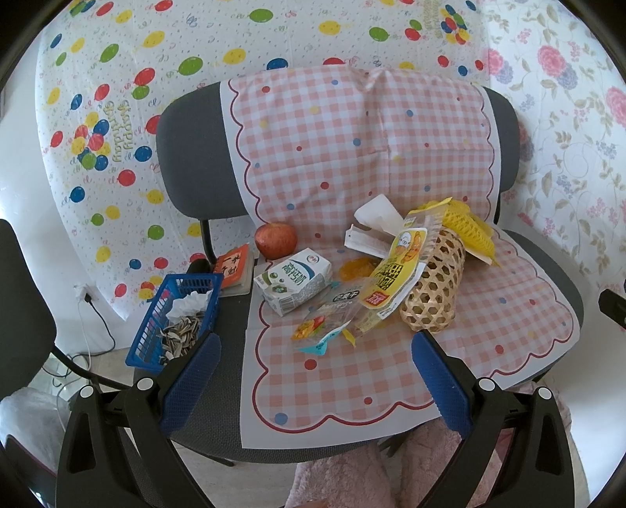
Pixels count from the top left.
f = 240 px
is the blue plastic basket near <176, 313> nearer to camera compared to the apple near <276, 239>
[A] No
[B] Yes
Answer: [B]
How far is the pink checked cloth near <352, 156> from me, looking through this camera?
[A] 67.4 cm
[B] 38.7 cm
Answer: [B]
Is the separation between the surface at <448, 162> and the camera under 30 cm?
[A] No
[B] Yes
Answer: [A]
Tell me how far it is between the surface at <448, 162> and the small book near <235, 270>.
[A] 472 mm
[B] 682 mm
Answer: [A]
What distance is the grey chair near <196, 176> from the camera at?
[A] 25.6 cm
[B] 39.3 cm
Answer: [B]
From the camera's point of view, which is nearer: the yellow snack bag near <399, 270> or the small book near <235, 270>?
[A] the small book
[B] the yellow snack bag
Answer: [B]
